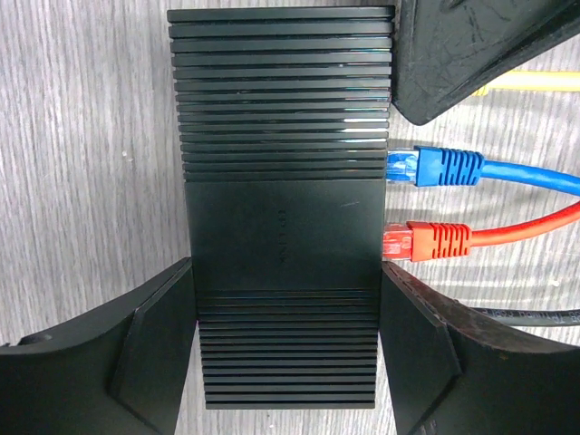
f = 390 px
depth from camera for the spot at x=304, y=104
Tell me briefly.
Roughly 0.118 m from the viewpoint.

Please tell me the depth of the spot at x=330, y=180 as seen from the camera. Tell me briefly.
Around 0.124 m.

How far would I have to move to get from the spot at x=88, y=331 to the switch near x=285, y=136 in a straight line? Tell me briefly.
Somewhere around 0.075 m.

Give the depth of the switch near x=285, y=136 relative to the camera. Answer in a sentence.
It's roughly 0.121 m from the lens.

Can you tell how far the spot at x=384, y=350 is from the camera? Tell me briefly.
Roughly 0.127 m from the viewpoint.

